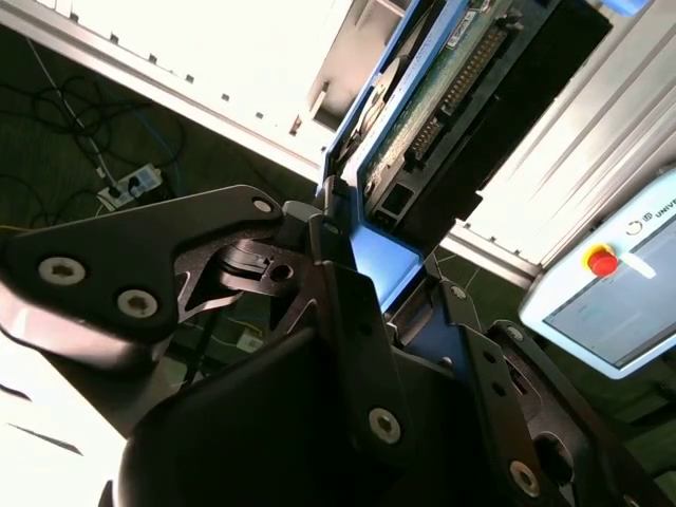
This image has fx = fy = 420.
The estimated depth of the spot at (x=31, y=174) from the camera is 1.391 metres.
The estimated distance from the spot at (x=562, y=412) to the spot at (x=582, y=276) is 0.480 metres.
In the comparison between the spot at (x=566, y=92) and the spot at (x=582, y=276), the closer to the camera is the spot at (x=566, y=92).
The distance from the spot at (x=31, y=174) to the spot at (x=627, y=390) is 2.560 metres.
